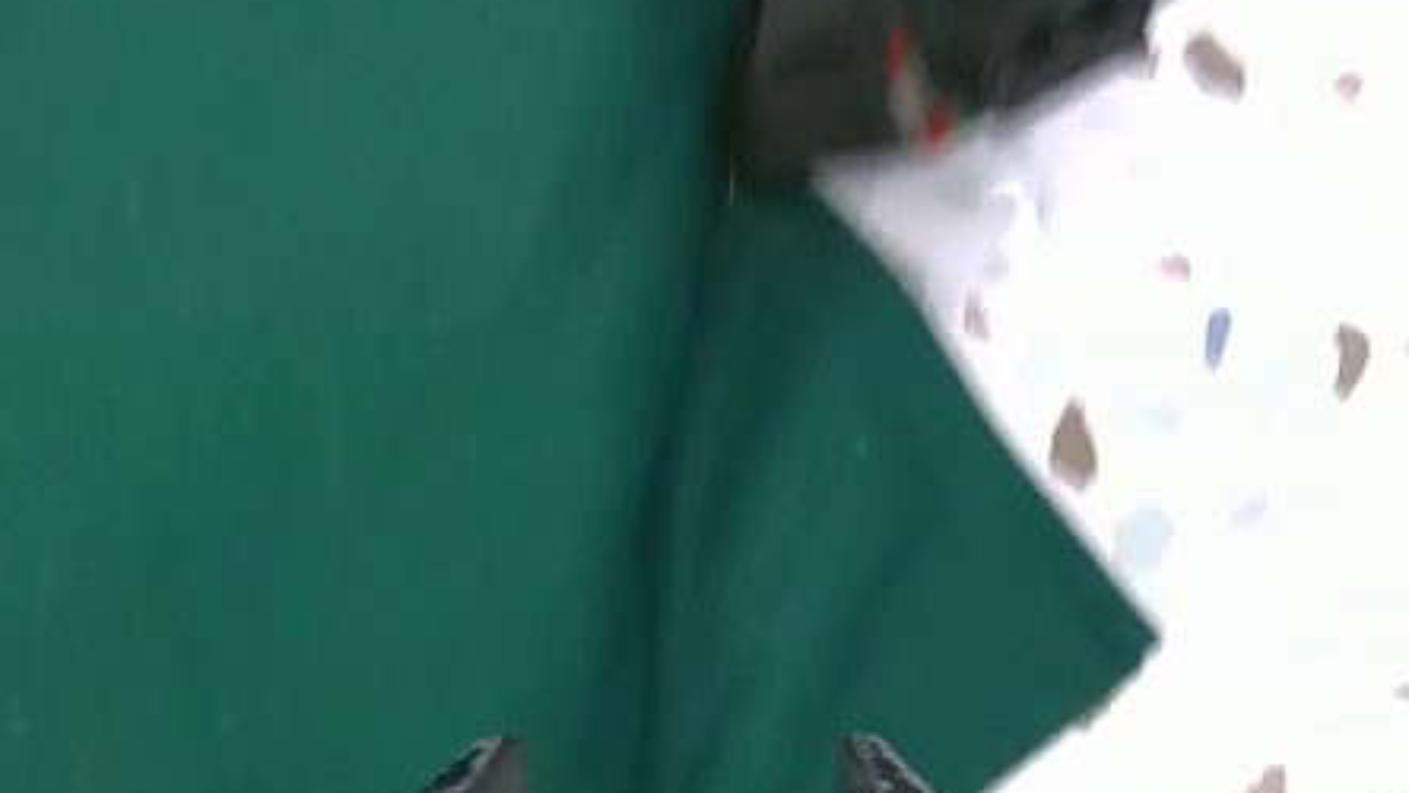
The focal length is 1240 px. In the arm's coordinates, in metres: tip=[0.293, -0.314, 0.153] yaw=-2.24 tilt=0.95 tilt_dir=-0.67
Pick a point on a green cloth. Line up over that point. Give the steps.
Green cloth: pixel (274, 379)
Going straight down, the gripper lands at: (703, 718)
Gap right in the picture ≈ -0.080 m
Gap up in the picture ≈ 0.064 m
Picture right, in the arm's axes = (cos(yaw), sin(yaw)) = (cos(-2.24), sin(-2.24)) = (-0.620, -0.784)
Picture up, in the arm's axes = (-sin(yaw), cos(yaw)) = (0.784, -0.620)
Move = gap right * picture right + gap up * picture up = -0.080 * (-0.620, -0.784) + 0.064 * (0.784, -0.620) = (0.100, 0.023) m
New position = tip + move = (0.293, -0.314) + (0.100, 0.023) = (0.393, -0.291) m
Length of the move = sqrt(0.100^2 + 0.023^2) = 0.103 m
Lined up before moving (within 0.02 m)? 0.103 >= 0.02, so no
